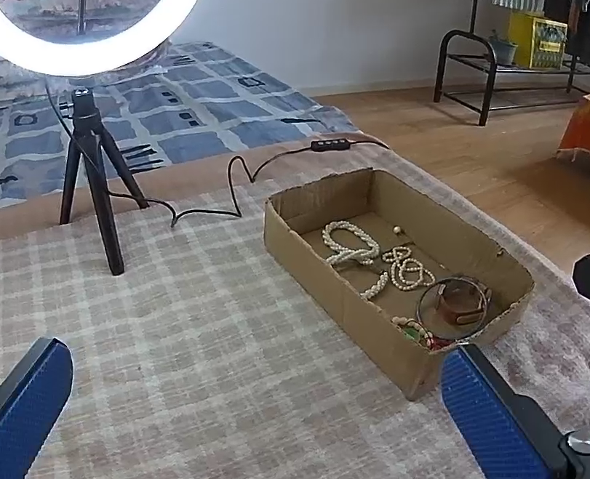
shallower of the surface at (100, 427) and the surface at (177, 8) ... surface at (100, 427)
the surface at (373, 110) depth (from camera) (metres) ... 1.909
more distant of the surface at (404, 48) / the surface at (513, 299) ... surface at (404, 48)
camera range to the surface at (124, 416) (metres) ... 0.321
